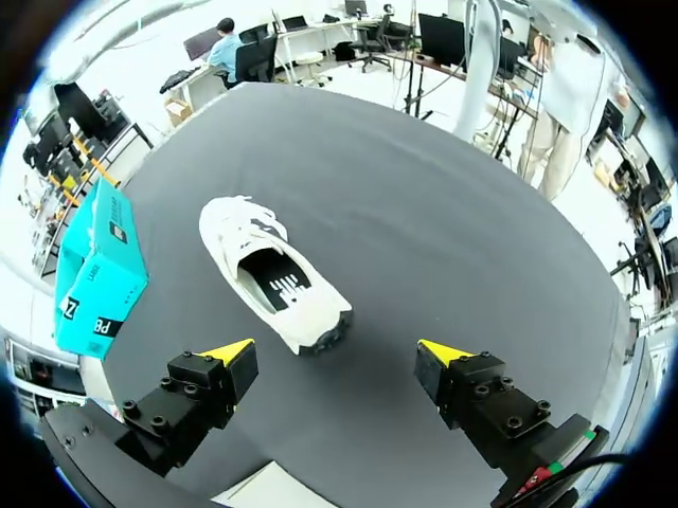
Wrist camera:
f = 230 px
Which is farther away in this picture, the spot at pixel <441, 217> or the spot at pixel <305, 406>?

the spot at pixel <441, 217>

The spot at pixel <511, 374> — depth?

209mm

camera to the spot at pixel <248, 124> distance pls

502mm

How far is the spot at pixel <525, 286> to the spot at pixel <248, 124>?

725mm

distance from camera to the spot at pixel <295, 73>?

2258mm

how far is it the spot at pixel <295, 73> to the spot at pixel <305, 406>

3461mm

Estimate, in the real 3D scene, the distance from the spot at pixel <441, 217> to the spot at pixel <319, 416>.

330mm

